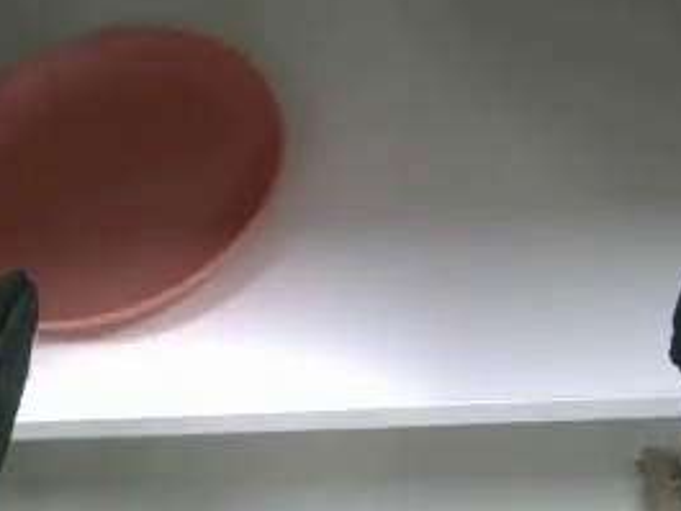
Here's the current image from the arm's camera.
1. I'm checking: the spot at [440, 386] further than 60cm from the camera? Reply YES or NO.
NO.
2. Camera-wise, the spot at [268, 353] or the spot at [368, 3], which is closer?
The spot at [268, 353].
3. How far into the scene is the spot at [548, 502], counting from the camera? I need it in cm.
50.3cm.
4. What is the distance between the spot at [268, 353] and the spot at [474, 129], measured point to point? I need it in cm.
12.5cm.
5. Distance of the spot at [474, 129] from the lens? I need it in cm.
34.1cm.
6. Along the viewing direction, how far away is the spot at [443, 363]? I need it in cm.
28.1cm.
7. How far does the spot at [504, 32] lie from the point of view of this shot? I need it in cm.
37.1cm.
